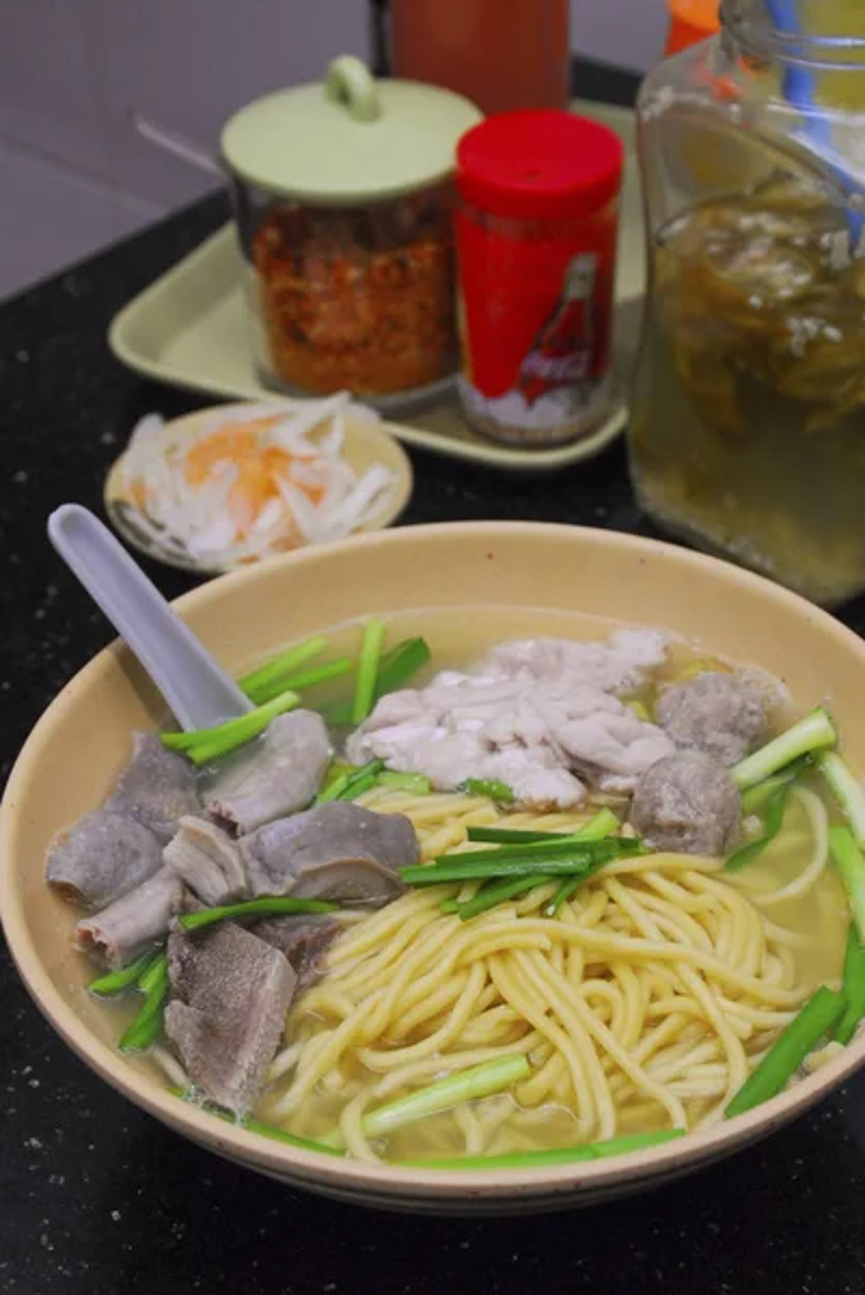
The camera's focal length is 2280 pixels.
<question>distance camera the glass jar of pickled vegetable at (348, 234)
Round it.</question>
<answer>73 cm.</answer>
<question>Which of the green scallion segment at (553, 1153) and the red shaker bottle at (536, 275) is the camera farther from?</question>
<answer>The red shaker bottle.</answer>
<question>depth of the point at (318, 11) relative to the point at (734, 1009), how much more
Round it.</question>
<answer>43 cm.</answer>
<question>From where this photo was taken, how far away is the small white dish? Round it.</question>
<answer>73 cm.</answer>
